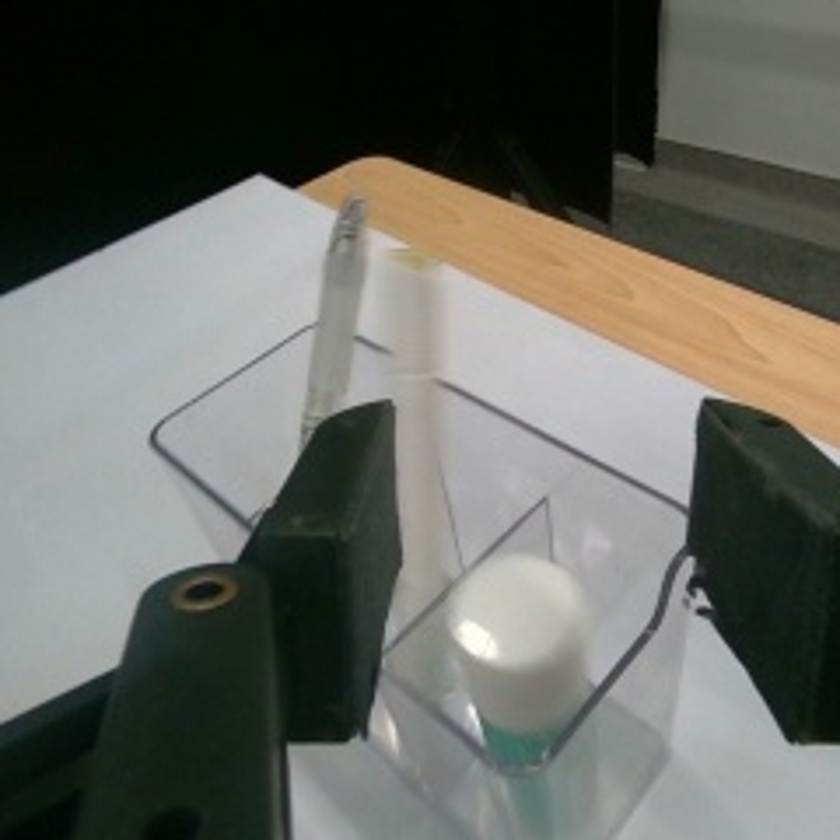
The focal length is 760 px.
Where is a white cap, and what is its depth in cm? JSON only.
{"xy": [519, 603], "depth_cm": 14.5}
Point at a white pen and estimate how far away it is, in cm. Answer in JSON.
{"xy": [348, 236], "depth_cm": 20.9}
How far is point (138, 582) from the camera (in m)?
0.29
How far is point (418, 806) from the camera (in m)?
0.22
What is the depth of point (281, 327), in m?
0.41
